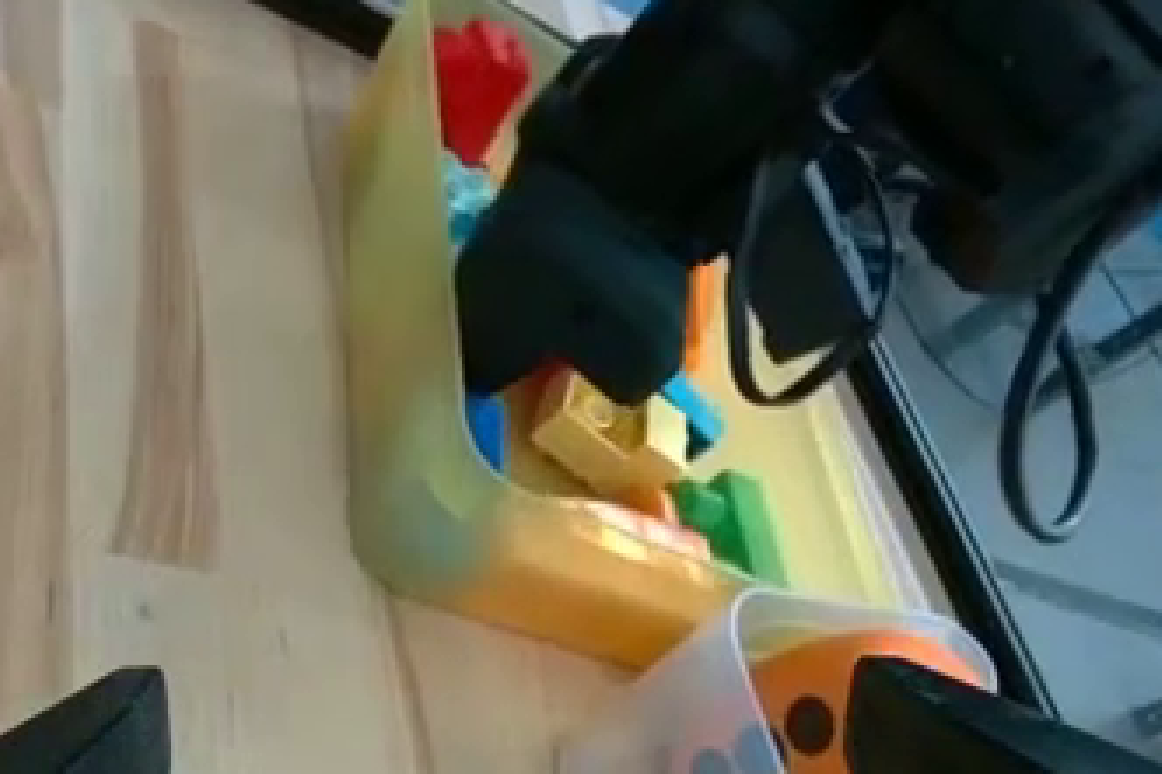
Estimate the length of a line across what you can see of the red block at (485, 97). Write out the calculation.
Real size ≈ 4.7 cm
Opposite edges: (479, 19), (489, 148)
Size in the image = √((489 − 479)² + (148 − 19)²) = 129 px
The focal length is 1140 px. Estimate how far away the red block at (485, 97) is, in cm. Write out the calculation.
Depth = focal length × real size / size in the image = 1140 × 4.7 / 129 = 41.5 cm
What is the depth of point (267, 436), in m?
0.350
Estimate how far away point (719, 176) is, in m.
0.316
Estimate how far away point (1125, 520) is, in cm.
323.8
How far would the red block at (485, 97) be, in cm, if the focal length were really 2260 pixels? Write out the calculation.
Depth = focal length × real size / size in the image = 2260 × 4.7 / 129 = 82.3 cm
